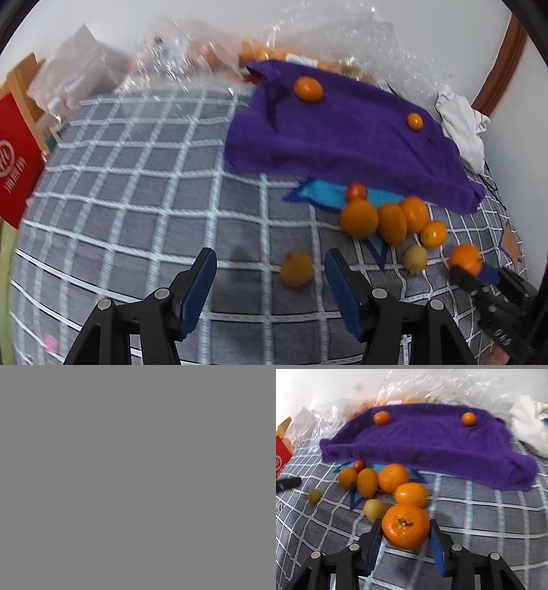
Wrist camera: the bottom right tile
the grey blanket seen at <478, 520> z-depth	0.129 m
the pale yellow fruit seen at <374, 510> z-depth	0.136 m
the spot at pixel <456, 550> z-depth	0.068 m
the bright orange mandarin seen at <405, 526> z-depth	0.093 m
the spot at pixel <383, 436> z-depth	0.267 m
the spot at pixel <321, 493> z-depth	0.185 m
